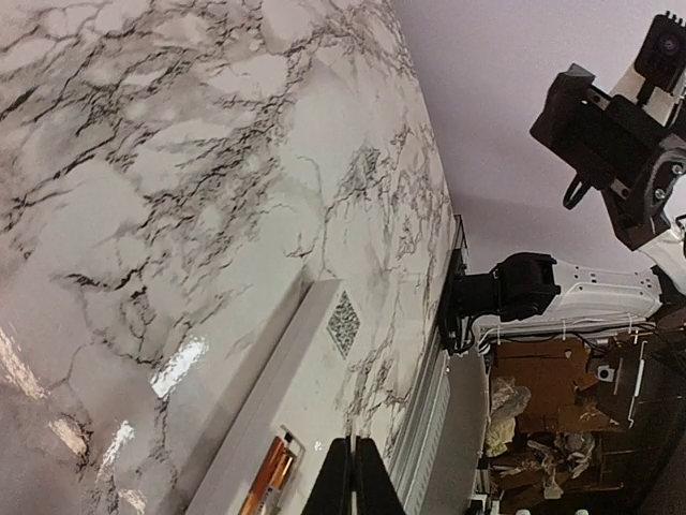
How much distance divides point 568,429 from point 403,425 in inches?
121.15

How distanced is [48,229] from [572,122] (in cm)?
30.2

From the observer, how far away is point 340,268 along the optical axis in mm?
234

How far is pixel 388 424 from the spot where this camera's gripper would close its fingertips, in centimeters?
20.5

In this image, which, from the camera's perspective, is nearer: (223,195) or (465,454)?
(223,195)

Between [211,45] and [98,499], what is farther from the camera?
[211,45]

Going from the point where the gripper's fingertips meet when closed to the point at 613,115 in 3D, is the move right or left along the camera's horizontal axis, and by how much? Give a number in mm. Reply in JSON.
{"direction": "right", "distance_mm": 185}

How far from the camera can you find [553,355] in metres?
2.145

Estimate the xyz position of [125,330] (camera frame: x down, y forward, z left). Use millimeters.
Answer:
(21, 101, 72)

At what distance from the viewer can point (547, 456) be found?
8.443ft

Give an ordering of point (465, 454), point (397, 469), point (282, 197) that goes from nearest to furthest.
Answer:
point (282, 197) < point (397, 469) < point (465, 454)

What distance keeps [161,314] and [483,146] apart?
2.037ft

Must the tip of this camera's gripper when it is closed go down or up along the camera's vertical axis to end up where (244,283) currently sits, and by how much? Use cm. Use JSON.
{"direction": "up", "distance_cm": 4.5}

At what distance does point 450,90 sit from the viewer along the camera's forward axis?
56.7 centimetres

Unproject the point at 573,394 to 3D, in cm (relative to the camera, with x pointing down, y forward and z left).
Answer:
(97.2, 224.9, -168.8)

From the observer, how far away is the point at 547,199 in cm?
60.6

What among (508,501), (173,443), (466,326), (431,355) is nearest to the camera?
(173,443)

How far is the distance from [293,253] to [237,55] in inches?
4.33

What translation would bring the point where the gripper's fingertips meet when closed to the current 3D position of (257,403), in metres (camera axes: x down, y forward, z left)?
(0.004, 0.046, 0.039)

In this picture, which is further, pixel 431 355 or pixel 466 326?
pixel 466 326

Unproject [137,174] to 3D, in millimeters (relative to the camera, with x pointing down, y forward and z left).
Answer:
(-32, 109, 74)

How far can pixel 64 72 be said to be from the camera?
81 millimetres

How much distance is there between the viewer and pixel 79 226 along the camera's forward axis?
0.292 feet

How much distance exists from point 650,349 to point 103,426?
0.883m

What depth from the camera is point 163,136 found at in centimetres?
12.0

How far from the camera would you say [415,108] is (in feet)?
1.574

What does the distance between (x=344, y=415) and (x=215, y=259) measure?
0.135 metres
